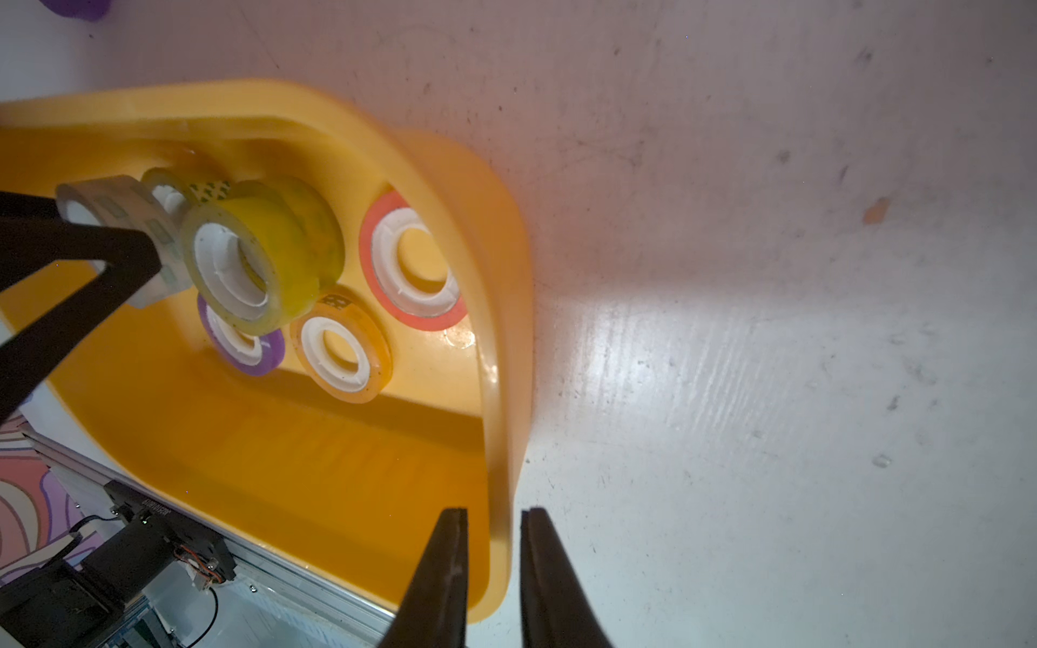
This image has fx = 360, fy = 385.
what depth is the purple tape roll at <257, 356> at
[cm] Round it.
Its depth is about 21 centimetres.
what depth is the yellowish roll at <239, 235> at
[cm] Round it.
Its depth is about 14 centimetres.
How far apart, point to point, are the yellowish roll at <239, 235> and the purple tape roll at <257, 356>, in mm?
Somewhere around 96 millimetres.
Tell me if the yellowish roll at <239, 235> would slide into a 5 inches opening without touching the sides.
yes
